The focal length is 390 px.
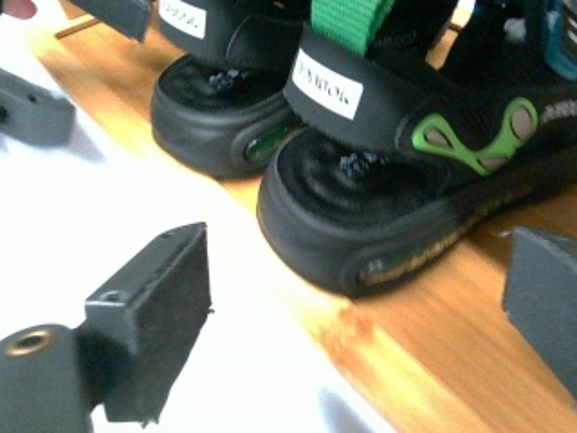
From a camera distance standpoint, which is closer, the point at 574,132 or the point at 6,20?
the point at 574,132

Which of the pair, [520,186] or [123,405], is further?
[520,186]

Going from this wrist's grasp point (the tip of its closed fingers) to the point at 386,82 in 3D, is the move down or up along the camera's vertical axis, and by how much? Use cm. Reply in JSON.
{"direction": "up", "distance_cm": 4.5}

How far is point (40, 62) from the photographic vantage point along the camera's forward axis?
27.0 centimetres

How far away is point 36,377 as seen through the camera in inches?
2.20

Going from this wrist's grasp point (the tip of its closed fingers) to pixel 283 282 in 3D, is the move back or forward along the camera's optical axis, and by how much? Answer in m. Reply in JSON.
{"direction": "forward", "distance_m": 0.039}

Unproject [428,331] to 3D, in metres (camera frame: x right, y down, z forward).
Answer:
(0.050, 0.041, 0.136)

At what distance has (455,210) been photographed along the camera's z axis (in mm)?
135

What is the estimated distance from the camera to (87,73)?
25.7cm

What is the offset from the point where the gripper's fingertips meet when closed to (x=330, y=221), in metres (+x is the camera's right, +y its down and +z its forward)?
(-0.003, -0.005, 0.021)

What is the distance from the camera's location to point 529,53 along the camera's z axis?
0.136 meters

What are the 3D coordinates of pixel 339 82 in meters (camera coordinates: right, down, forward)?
(0.015, -0.039, 0.113)

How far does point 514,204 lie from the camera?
16.4cm

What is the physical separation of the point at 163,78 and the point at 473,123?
140 mm

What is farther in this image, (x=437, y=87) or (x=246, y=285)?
(x=246, y=285)

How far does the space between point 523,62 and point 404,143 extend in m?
0.064

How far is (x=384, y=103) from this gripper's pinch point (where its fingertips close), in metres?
0.040

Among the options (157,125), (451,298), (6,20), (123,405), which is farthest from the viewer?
(6,20)

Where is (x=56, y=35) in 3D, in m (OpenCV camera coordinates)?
(-0.162, -0.127, 0.287)

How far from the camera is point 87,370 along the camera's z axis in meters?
0.065

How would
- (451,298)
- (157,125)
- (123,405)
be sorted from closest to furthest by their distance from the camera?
(123,405), (451,298), (157,125)

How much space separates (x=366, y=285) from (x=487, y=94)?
0.247 ft

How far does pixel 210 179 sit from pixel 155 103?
41 mm

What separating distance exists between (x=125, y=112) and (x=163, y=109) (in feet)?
0.201

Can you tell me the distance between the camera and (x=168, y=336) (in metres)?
0.077

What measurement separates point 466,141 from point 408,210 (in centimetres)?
2.9

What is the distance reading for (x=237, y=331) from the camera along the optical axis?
14.9 centimetres
